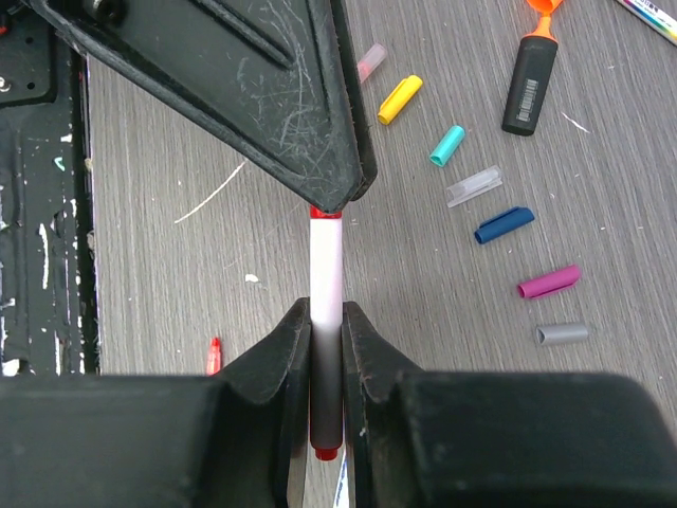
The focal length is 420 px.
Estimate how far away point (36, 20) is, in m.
0.33
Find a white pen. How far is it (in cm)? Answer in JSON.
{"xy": [325, 227], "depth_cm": 11.3}
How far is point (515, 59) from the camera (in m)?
0.32
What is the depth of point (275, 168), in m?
0.10
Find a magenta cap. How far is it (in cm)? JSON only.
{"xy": [563, 279], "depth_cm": 28.5}
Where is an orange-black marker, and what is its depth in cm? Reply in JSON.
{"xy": [536, 53], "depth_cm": 30.6}
